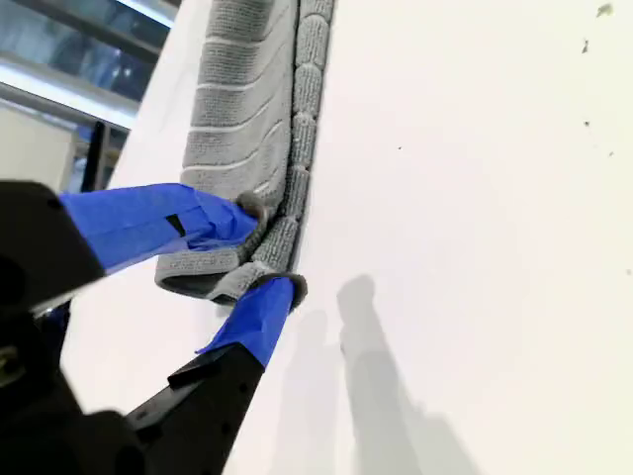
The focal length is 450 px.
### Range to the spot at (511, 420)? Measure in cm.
9.9 centimetres

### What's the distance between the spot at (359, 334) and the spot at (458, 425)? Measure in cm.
4.1 centimetres

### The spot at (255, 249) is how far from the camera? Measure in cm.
17.0 centimetres

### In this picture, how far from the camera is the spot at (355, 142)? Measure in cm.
16.8 centimetres

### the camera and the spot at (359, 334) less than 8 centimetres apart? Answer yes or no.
no

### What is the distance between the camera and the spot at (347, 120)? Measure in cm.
17.5 centimetres

